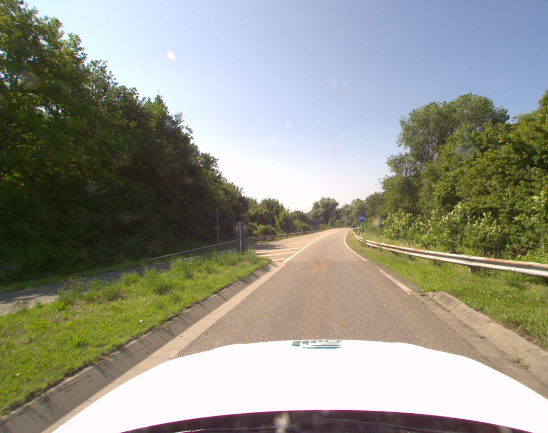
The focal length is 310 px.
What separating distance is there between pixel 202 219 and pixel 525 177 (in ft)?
80.2

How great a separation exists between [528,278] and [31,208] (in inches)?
865

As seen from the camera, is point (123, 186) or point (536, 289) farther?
point (123, 186)

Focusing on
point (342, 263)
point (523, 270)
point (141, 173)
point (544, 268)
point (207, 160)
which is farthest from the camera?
point (207, 160)

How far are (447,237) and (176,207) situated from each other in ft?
69.3

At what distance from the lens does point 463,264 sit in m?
9.10

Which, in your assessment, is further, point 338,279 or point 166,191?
point 166,191

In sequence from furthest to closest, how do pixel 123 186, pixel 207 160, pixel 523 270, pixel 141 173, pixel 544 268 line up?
1. pixel 207 160
2. pixel 141 173
3. pixel 123 186
4. pixel 523 270
5. pixel 544 268

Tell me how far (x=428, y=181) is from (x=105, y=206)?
24.7 meters

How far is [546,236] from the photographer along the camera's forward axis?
8.73 metres

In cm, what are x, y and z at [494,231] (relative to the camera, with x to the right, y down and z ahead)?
(1000, 68, 1274)

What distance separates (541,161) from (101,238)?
25053 mm

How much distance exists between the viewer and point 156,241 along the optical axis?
77.3 feet

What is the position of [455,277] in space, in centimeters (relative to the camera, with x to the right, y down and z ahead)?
(497, 164, 775)

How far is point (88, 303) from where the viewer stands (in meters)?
5.78

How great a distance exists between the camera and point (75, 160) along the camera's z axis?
18.7m

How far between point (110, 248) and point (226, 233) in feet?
59.5

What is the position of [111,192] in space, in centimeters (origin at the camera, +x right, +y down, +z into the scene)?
(-1070, -154, 2229)

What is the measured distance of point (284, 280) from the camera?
8814 mm

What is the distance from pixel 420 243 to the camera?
17508mm

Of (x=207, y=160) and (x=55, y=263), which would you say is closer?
(x=55, y=263)

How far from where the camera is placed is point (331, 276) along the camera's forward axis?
902 cm

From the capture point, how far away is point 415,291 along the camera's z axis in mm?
6623
